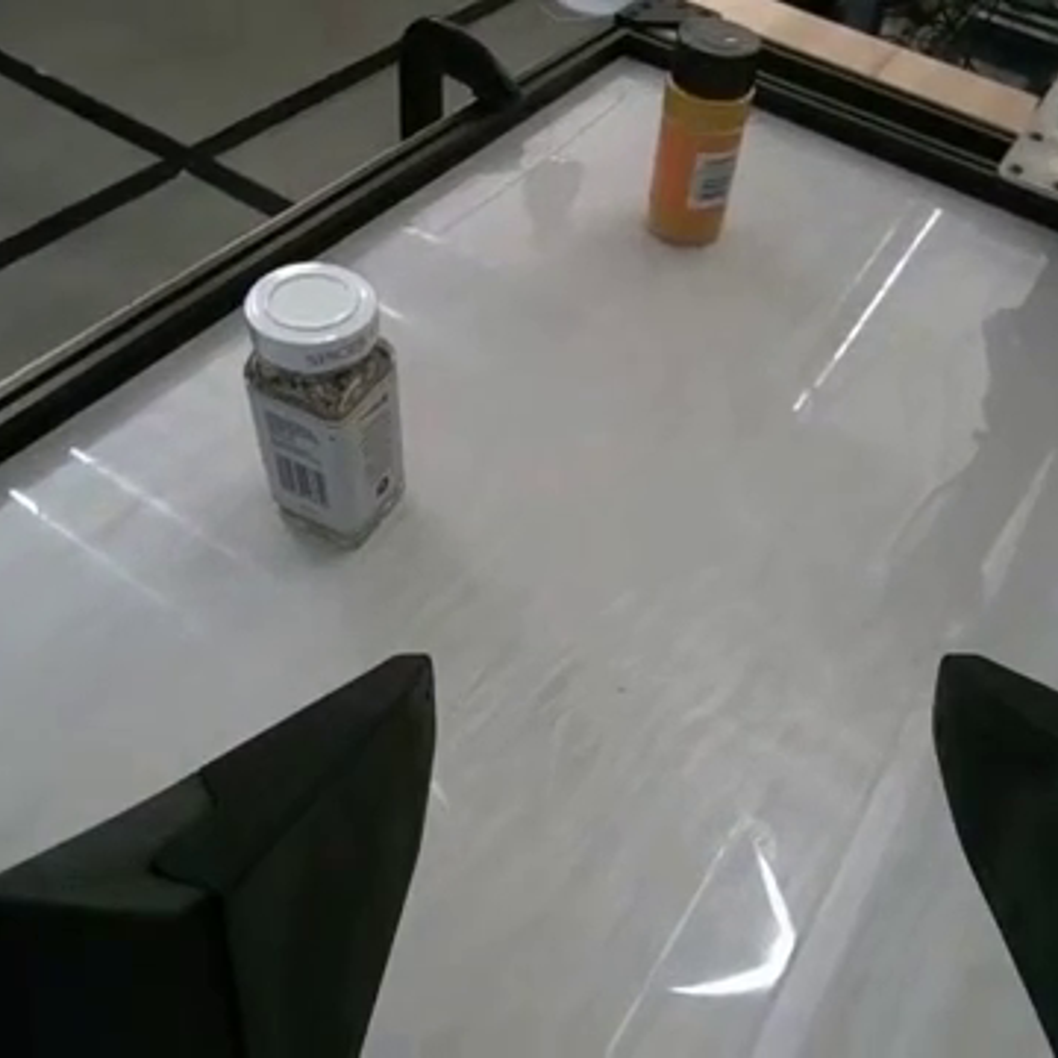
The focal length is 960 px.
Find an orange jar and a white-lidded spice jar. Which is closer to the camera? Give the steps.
Orange jar: pixel (715, 48), depth ≈ 48.0 cm
White-lidded spice jar: pixel (318, 368), depth ≈ 32.3 cm
Depths: 32.3 < 48.0
Closer: white-lidded spice jar
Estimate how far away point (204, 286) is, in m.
0.470
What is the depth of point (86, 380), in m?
0.427
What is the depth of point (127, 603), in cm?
36.9
